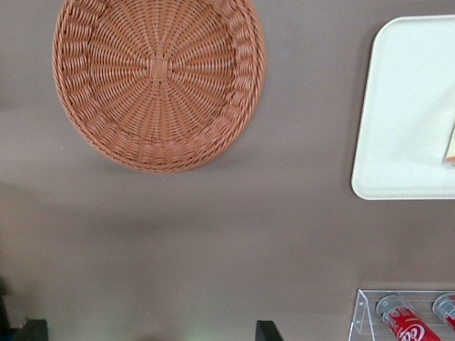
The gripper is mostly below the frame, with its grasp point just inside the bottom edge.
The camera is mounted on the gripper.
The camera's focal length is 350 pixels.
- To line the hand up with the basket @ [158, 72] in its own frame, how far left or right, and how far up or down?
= left 1.8 centimeters, up 19.8 centimeters
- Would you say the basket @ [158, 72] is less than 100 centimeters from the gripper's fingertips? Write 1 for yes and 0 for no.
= 1
